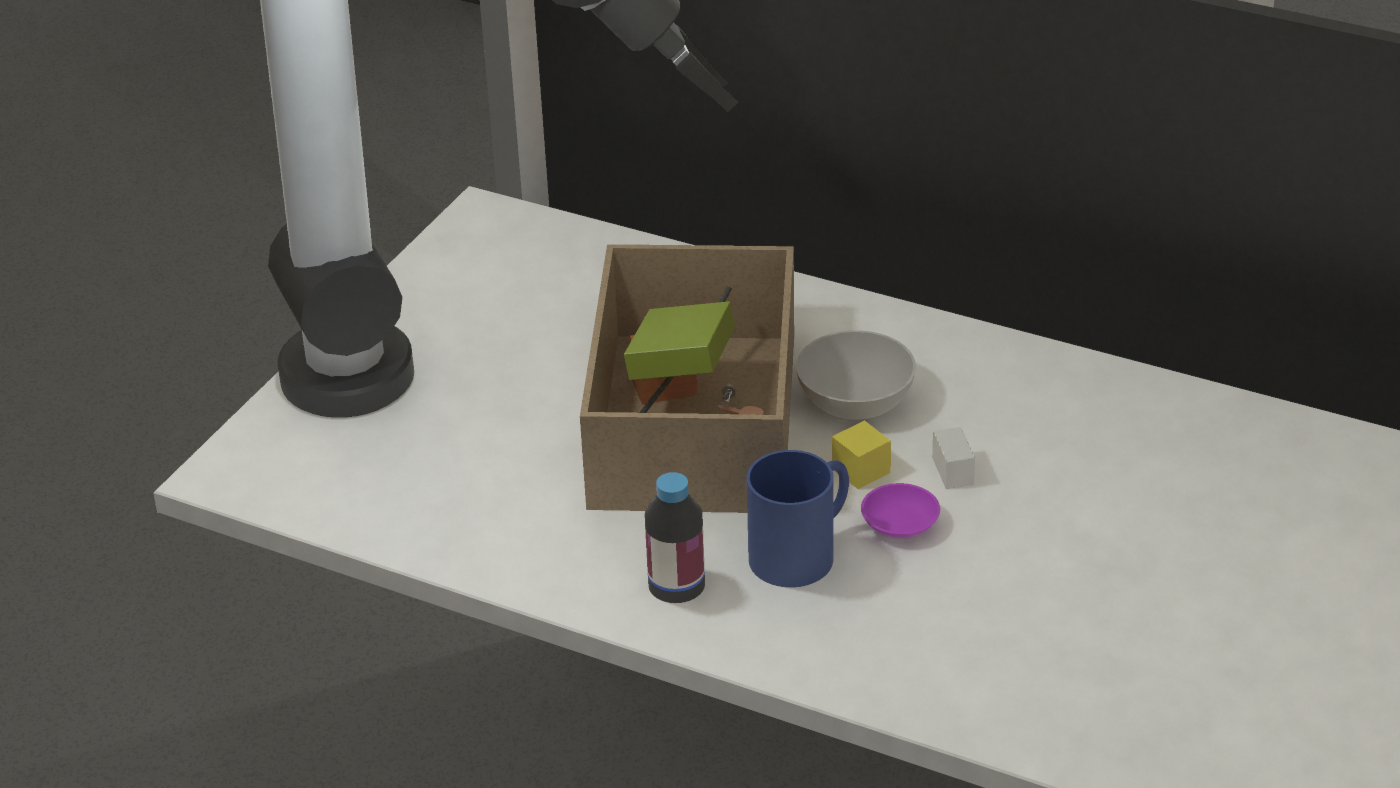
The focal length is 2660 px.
What distance is the mug at x=793, y=516 from the camera at? In feet, please. Return JSON. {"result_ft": 8.3}
From the camera, how far is the spot at x=718, y=286? In feet, please. Return JSON. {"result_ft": 9.4}
Compute the depth of the box at x=679, y=341 in camera coordinates. In feet, please. Return JSON. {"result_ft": 8.9}
Depth reading at the spot at x=922, y=294? In feet, please. Return JSON. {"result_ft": 10.5}
Could you estimate how far the spot at x=623, y=5 is from the camera? In feet, please. Return JSON. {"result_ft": 9.1}
